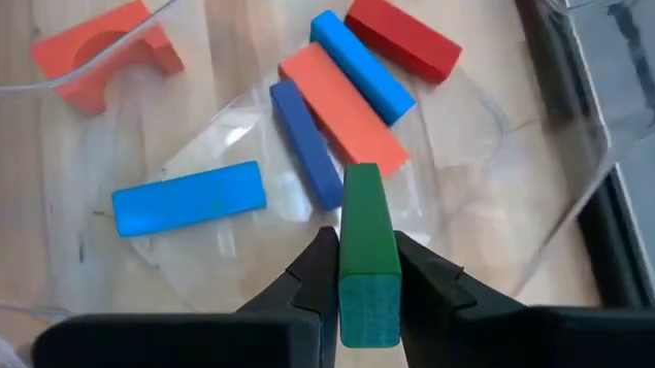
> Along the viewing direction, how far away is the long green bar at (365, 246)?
8.6 cm
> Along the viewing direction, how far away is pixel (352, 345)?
8.0 cm
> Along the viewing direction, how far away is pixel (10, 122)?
19.2 cm
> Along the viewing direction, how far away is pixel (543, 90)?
24.2 cm
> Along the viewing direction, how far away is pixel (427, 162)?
22.0 cm
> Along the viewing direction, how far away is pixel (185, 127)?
20.5 cm
